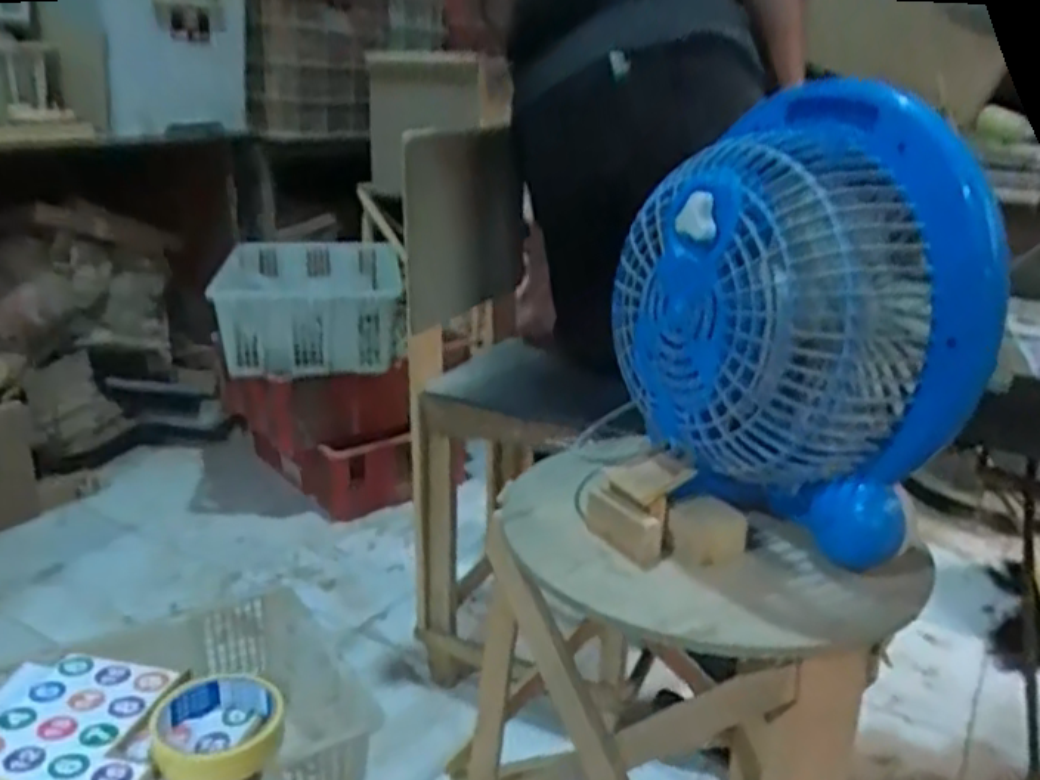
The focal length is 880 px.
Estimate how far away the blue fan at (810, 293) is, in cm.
50.6
